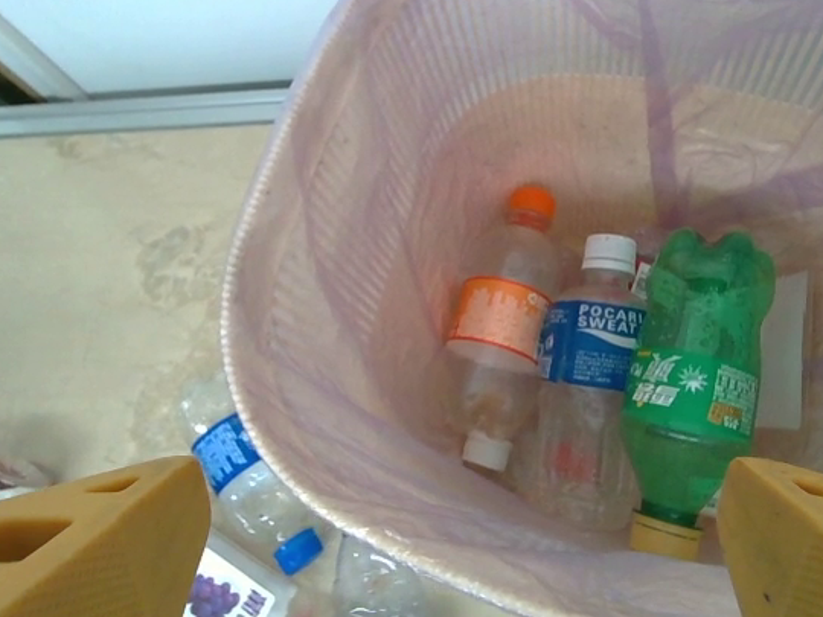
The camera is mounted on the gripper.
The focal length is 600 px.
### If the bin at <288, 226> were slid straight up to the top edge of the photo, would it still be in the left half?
yes

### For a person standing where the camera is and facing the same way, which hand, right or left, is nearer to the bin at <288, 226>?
left

